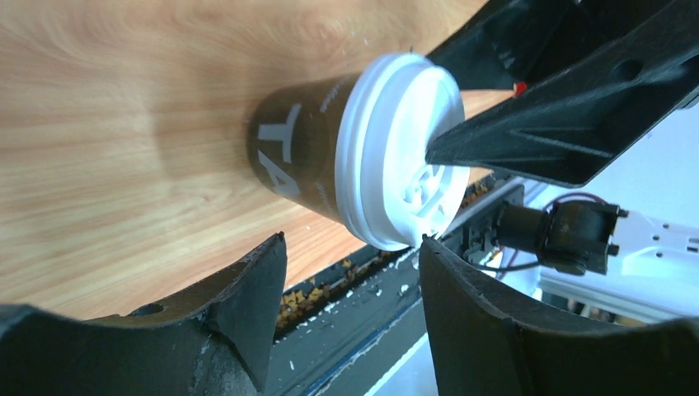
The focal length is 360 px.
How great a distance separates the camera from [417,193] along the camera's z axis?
15.8cm

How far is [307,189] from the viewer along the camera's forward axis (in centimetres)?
16.9

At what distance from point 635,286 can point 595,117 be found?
27.42 inches

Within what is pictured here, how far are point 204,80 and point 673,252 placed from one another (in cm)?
46.3

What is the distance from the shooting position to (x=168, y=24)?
0.538 ft

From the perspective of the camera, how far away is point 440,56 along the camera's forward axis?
0.18 metres

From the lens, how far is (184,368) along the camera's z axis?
0.06m

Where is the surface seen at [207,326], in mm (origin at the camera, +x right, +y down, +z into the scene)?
(-28, 23, 66)

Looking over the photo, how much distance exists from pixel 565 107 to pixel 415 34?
200 mm

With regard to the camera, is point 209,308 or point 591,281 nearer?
point 209,308

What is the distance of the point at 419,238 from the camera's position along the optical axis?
15.8cm

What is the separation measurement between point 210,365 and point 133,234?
13.0cm

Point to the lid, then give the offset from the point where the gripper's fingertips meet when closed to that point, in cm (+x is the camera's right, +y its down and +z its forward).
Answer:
[396, 115], offset (1.6, -4.9, -2.0)

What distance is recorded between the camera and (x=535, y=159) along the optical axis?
0.17m

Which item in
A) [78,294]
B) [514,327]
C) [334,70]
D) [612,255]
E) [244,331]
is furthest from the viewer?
[612,255]

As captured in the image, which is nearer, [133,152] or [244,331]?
[244,331]

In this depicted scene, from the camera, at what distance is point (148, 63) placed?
6.34 inches

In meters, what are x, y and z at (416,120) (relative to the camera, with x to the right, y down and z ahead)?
(0.025, -0.033, 0.145)
